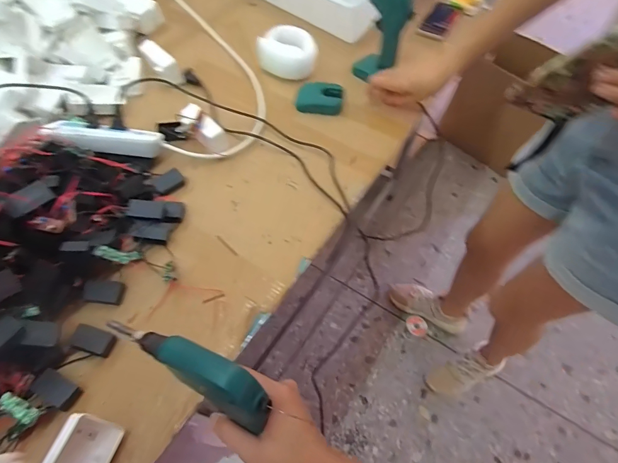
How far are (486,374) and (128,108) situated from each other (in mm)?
1229

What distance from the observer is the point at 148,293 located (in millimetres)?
509

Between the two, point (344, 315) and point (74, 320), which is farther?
point (344, 315)

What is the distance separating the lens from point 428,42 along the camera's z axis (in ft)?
2.939

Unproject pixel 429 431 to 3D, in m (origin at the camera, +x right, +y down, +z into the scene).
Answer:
(0.361, 0.603, 1.126)

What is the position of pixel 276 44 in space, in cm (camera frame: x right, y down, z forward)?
(-6.4, -35.8, 74.5)

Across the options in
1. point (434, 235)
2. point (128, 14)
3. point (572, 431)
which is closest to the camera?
point (128, 14)

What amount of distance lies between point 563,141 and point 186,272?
0.603m

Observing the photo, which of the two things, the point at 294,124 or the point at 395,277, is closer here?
the point at 294,124

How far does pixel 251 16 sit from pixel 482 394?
1281 mm

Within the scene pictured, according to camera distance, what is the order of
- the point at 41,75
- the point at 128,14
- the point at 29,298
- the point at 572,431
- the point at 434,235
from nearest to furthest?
the point at 29,298
the point at 41,75
the point at 128,14
the point at 572,431
the point at 434,235

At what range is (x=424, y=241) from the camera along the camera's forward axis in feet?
5.062

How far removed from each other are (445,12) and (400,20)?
0.427 meters

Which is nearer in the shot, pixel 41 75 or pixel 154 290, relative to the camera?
pixel 154 290

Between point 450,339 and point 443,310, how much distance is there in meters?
0.155

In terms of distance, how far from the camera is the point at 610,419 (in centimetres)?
118.3

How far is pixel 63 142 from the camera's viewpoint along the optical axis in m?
0.542

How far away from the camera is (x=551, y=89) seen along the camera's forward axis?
0.396 m

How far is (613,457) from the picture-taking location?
44.41 inches

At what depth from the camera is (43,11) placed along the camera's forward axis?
0.676 meters

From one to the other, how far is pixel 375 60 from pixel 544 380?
1.142 meters

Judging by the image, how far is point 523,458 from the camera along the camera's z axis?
45.11 inches

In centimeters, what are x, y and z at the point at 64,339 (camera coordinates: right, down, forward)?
(-29.8, 13.2, 44.3)
